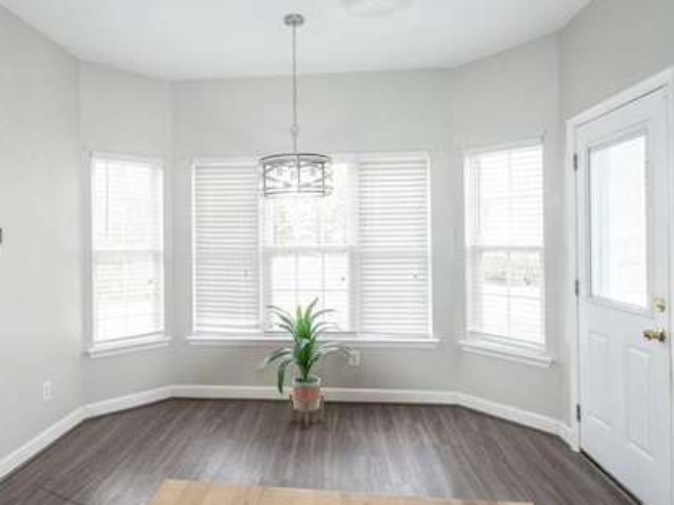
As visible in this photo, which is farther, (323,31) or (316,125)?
(316,125)

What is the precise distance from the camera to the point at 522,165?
12.0ft

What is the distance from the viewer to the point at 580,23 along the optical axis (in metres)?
3.11

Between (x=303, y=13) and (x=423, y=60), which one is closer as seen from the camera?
(x=303, y=13)

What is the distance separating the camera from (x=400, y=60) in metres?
3.74

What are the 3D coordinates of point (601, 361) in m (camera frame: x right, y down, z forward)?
(1.55, 0.64, 3.03)

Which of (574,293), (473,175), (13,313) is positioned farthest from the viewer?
(473,175)

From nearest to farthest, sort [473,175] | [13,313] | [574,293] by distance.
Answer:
[13,313] → [574,293] → [473,175]

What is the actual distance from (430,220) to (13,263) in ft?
9.95

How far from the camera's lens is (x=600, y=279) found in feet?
10.1

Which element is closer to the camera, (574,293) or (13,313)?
(13,313)

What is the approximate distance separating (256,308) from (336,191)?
1207 mm

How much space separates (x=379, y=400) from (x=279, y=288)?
1242 millimetres

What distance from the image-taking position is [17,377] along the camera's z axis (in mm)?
2805

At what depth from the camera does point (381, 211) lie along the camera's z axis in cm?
405

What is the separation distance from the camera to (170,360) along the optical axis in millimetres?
4041

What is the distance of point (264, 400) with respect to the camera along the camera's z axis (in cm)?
403

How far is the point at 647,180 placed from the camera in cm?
260

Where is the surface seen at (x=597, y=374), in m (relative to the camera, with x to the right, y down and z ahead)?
(1.54, 0.73, 3.08)

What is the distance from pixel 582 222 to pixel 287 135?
2.27 meters

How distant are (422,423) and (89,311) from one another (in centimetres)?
267

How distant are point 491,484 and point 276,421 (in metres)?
1.53

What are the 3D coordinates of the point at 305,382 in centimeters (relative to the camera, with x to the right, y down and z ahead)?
(-25, 97, 360)
